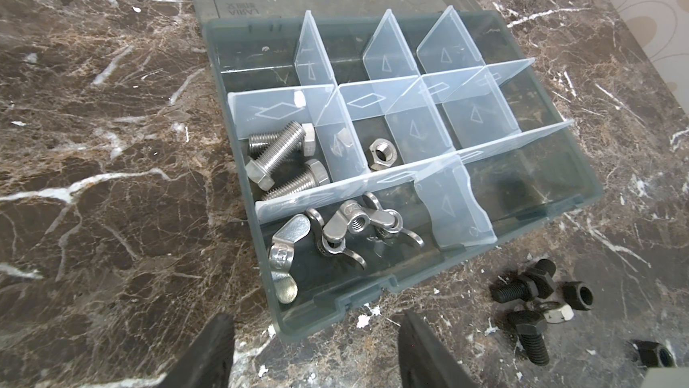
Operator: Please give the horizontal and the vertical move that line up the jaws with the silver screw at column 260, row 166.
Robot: left: 3.8 centimeters; up: 0.8 centimeters
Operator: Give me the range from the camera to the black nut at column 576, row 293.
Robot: 24.0 centimeters
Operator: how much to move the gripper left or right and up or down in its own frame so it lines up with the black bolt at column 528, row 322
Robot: right: 16.7 centimeters; down: 10.3 centimeters
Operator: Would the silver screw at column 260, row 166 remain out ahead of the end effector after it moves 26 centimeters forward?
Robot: no
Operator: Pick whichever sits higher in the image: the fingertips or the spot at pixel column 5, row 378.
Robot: the fingertips
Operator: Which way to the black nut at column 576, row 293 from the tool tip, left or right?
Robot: right
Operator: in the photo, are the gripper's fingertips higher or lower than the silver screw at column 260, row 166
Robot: lower
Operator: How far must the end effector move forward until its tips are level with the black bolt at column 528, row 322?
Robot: 7.6 centimeters
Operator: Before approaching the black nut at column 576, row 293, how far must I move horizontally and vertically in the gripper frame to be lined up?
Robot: right: 23.3 centimeters; down: 10.9 centimeters
